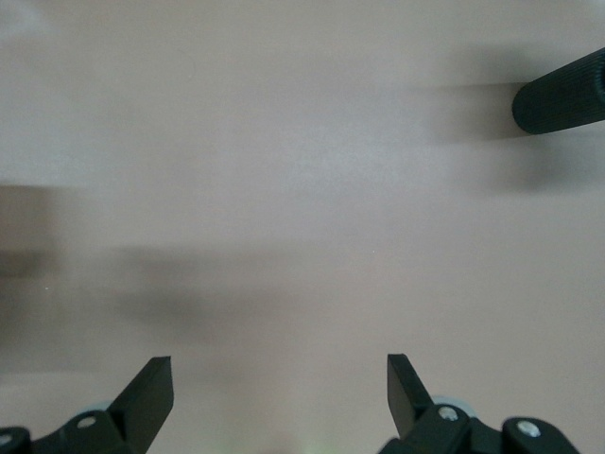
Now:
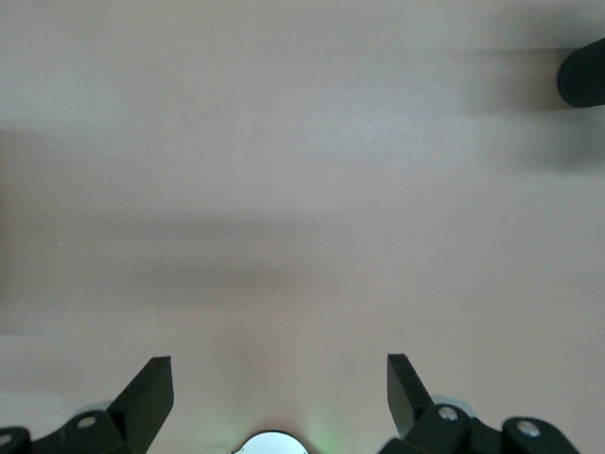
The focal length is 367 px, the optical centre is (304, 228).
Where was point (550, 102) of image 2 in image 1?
[508, 130]
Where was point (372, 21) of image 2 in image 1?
[342, 64]
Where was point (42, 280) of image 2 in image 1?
[26, 326]
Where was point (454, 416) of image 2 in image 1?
on the gripper
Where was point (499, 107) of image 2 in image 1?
[463, 136]
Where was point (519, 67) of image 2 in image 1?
[478, 100]
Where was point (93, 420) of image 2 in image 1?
on the gripper
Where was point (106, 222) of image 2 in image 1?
[92, 264]
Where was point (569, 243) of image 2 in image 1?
[540, 259]
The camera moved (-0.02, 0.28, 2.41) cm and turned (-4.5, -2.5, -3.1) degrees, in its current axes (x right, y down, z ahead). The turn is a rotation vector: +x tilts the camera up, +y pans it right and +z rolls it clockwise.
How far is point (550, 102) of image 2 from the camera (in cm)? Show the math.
In image 1: (508, 130)
Lens distortion: small
With the camera's turn undone = (508, 130) rotated by (4.5, 2.5, 3.1) degrees = (541, 108)
Shift in x = 541 - 550 = -9 px, too small to triangulate
Depth ≈ 60.5 cm
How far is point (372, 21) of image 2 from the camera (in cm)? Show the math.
In image 1: (342, 64)
Lens distortion: small
With the camera's turn undone = (342, 64) rotated by (4.5, 2.5, 3.1) degrees = (370, 30)
Shift in y = 30 - 21 = 9 px, too small to triangulate
Depth ≈ 59.3 cm
